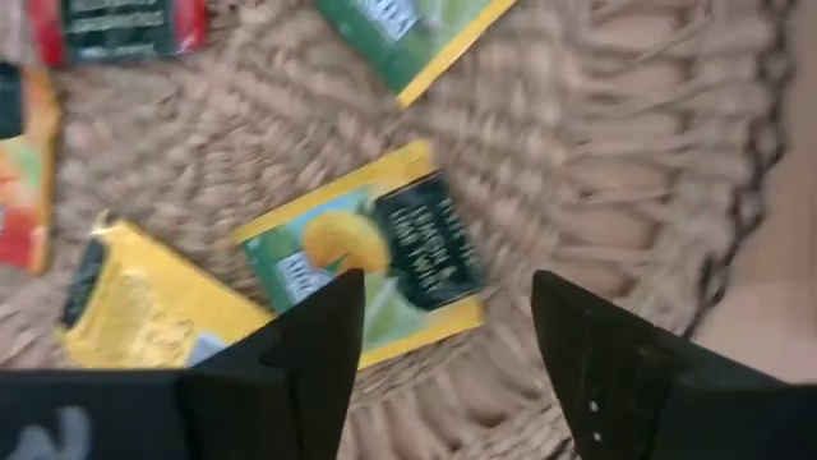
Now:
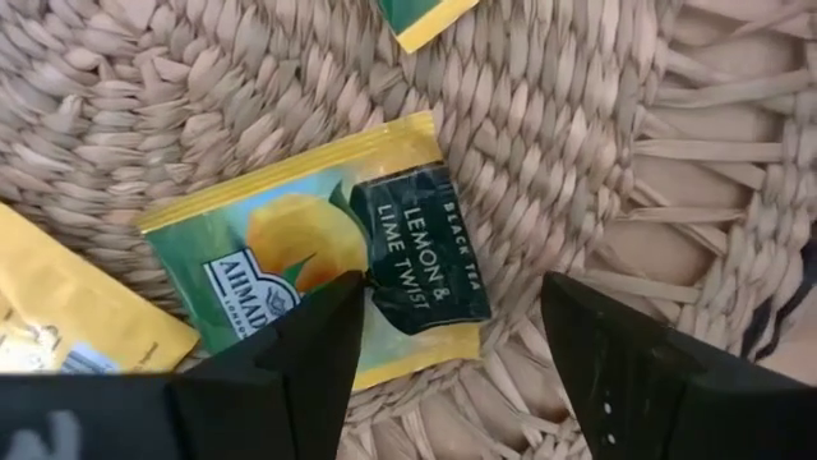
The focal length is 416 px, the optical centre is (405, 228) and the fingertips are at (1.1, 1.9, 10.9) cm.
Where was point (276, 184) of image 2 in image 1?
[320, 203]
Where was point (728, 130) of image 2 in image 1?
[649, 130]
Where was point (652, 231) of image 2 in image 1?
[606, 211]
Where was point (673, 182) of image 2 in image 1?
[614, 172]
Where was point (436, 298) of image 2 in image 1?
[445, 275]
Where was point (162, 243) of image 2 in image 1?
[247, 250]
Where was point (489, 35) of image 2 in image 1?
[459, 88]
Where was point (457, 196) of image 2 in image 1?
[453, 199]
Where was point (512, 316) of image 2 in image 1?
[509, 288]
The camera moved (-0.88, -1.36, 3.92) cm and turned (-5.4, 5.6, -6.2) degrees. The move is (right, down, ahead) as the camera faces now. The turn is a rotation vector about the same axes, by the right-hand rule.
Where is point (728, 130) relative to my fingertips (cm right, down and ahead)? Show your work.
Match in image 1: (649, 130)
Lens distortion: small
With the camera's turn undone = (649, 130) rotated by (5.4, -5.6, 6.2) degrees = (613, 118)
Shift in x = 613 - 728 = -115 px
Pixels from centre = 613 - 405 = 208 px
Depth = (focal length · move right - pixels from centre · move ahead) / shift = (416 · (-0.88) - 208 · 3.92) / (-115) = (-366.08 - 815.36) / (-115) = -1181.44 / (-115) = 10.3 cm
Right of the camera = (x - centre x) · depth / focal length = (728 - 405) · 10.3 / 416 = 8.0 cm
Down from the camera = (y - centre y) · depth / focal length = (130 - 228) · 10.3 / 416 = -2.4 cm
From the fingertips = (right, down, depth) - fingertips = (8.0, -2.4, 10.3) - (1.1, 1.9, 10.9) = (6.9, -4.3, -0.6) cm
Between the fingers? no
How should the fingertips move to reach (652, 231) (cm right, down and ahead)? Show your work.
Match in image 1: (606, 211)
Lens distortion: small
With the camera's turn undone = (606, 211) rotated by (5.4, -5.6, 6.2) degrees = (562, 192)
Shift in x = 562 - 652 = -90 px
Pixels from centre = 562 - 405 = 157 px
Depth = (focal length · move right - pixels from centre · move ahead) / shift = (416 · (-0.88) - 157 · 3.92) / (-90) = (-366.08 - 615.44) / (-90) = -981.52 / (-90) = 10.9 cm
Right of the camera = (x - centre x) · depth / focal length = (652 - 405) · 10.9 / 416 = 6.5 cm
Down from the camera = (y - centre y) · depth / focal length = (231 - 228) · 10.9 / 416 = 0.1 cm
From the fingertips = (right, down, depth) - fingertips = (6.5, 0.1, 10.9) - (1.1, 1.9, 10.9) = (5.4, -1.8, 0.0) cm
Between the fingers? no
